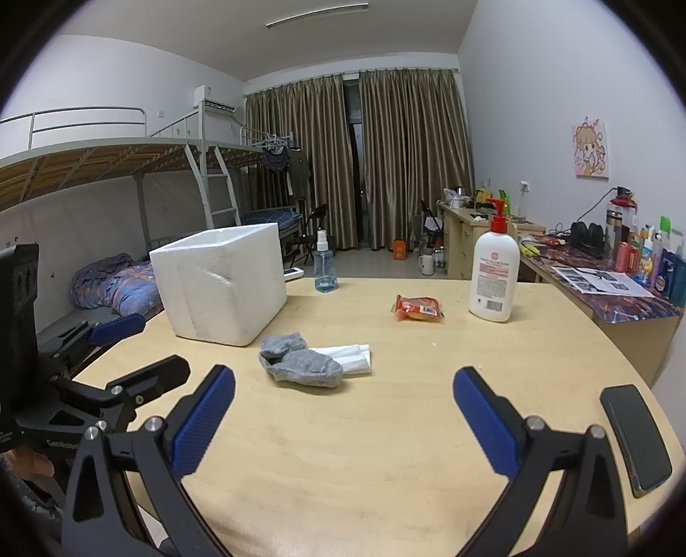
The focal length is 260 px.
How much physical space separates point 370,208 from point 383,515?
366.9cm

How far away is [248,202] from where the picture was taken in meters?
3.843

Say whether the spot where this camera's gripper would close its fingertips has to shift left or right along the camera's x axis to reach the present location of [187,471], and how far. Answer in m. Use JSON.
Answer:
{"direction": "left", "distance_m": 0.051}

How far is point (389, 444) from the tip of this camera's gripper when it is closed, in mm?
137

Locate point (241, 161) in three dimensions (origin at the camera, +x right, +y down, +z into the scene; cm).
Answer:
(-129.0, -165.3, 286.7)

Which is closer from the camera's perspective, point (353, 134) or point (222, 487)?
point (222, 487)

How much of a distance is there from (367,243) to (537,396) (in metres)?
3.878

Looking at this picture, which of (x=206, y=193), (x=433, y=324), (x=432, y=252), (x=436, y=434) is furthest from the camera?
(x=432, y=252)

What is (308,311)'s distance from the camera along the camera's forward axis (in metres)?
0.479

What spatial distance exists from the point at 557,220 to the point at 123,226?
344.1 cm

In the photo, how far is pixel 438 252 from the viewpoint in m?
2.697

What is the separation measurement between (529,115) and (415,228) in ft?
6.995

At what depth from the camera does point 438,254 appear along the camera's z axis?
2689 mm

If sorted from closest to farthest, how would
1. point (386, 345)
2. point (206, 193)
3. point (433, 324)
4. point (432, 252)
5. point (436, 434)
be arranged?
point (436, 434)
point (386, 345)
point (433, 324)
point (206, 193)
point (432, 252)

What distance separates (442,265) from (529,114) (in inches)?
72.41

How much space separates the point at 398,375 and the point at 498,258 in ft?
0.758

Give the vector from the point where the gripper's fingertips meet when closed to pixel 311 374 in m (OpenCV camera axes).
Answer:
(-0.035, 0.052, 0.141)

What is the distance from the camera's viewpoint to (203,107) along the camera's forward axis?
1497mm

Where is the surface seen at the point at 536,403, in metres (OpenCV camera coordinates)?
(0.216, 0.125, 0.215)

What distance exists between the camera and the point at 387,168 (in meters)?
3.234

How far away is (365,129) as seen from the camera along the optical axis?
10.223ft

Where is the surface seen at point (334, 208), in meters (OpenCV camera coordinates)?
(-0.125, -1.192, 3.669)

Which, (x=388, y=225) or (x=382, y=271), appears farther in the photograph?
(x=388, y=225)

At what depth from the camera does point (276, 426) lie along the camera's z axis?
236mm

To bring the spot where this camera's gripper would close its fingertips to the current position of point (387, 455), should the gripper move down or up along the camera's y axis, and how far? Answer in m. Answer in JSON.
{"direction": "down", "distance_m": 0.108}

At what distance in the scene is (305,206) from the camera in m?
3.723

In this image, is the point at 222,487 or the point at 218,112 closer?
the point at 222,487
